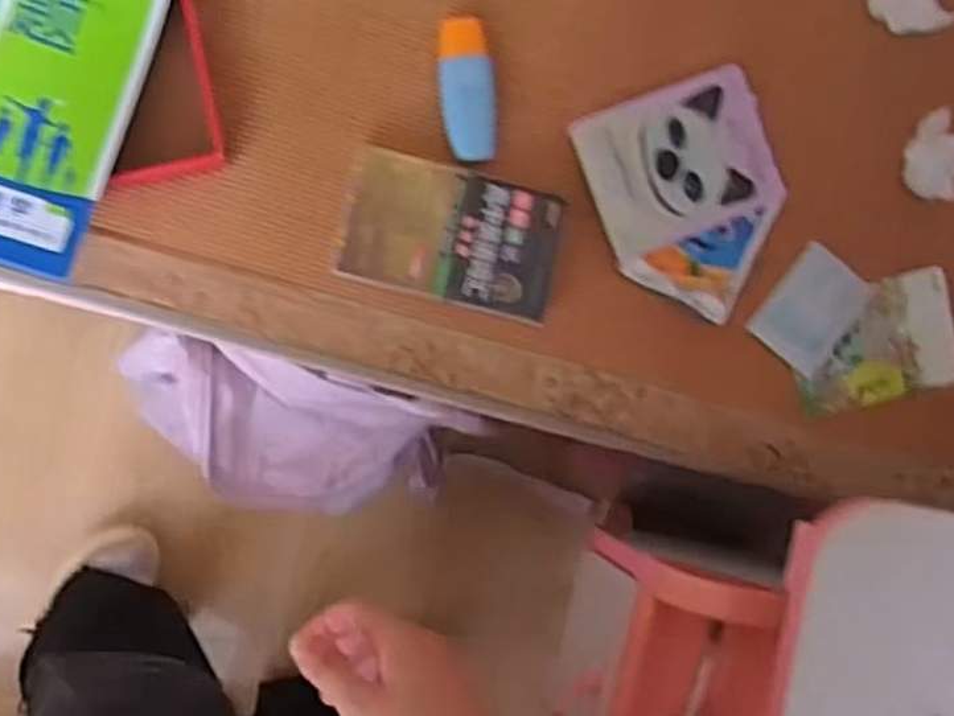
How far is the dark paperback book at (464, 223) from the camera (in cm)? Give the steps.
Edge pixels: (347, 207), (556, 261)
Physical span ≈ 16.9 cm
Apparent span = √((556 - 347)² + (261 - 207)²) = 216 px
Focal length ≈ 890 px
Depth = focal length × physical span / apparent span = 890 × 16.9 / 216 = 69.6 cm
